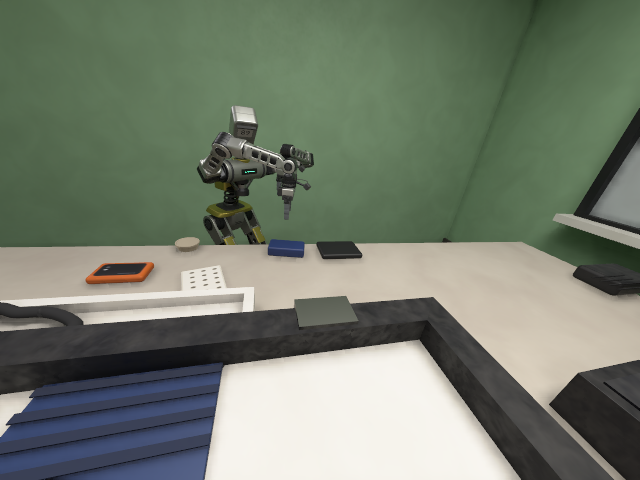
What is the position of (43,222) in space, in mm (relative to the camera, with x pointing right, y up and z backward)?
(-2673, 169, -2189)

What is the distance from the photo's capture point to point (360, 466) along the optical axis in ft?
1.178

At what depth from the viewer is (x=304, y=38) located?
200.8cm

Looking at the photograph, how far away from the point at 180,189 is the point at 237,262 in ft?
5.827

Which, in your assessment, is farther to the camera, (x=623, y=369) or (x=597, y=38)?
(x=597, y=38)

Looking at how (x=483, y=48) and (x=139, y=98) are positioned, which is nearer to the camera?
(x=139, y=98)

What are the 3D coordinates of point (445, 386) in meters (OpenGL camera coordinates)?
(0.273, -0.319, -0.493)

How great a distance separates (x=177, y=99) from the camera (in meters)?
2.001

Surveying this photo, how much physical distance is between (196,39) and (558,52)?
326.1cm

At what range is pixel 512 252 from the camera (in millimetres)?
1473

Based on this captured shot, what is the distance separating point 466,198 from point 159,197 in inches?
146.64

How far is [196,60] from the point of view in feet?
6.282

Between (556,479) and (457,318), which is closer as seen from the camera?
(556,479)

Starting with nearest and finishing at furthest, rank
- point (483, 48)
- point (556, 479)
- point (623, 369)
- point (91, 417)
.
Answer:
point (556, 479), point (91, 417), point (623, 369), point (483, 48)

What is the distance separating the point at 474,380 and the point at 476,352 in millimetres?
72

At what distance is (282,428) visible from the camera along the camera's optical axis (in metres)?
0.394

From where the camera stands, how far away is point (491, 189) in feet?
9.032

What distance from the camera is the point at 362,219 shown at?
9.712 feet

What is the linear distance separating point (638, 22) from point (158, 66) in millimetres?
3699

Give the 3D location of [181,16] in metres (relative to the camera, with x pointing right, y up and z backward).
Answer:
(-1.089, 1.757, -1.781)

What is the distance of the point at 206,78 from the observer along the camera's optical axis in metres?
1.981

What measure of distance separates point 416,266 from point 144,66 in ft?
8.482

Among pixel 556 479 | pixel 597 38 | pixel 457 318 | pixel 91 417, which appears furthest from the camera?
pixel 597 38
